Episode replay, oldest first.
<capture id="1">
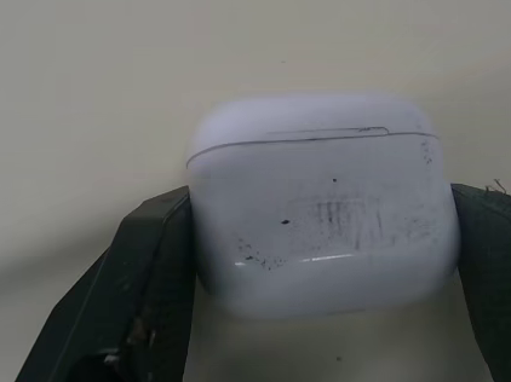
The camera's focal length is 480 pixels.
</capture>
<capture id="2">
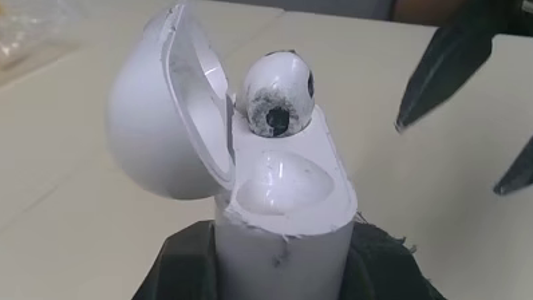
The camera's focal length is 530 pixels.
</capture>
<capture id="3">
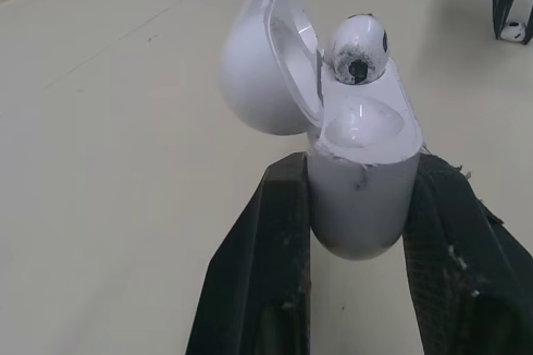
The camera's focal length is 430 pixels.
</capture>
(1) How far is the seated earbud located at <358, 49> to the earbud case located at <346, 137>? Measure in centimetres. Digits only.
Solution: 1.9
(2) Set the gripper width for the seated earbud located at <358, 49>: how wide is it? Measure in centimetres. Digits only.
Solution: 1.2
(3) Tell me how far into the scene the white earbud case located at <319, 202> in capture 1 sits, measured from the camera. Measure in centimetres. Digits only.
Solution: 8.5
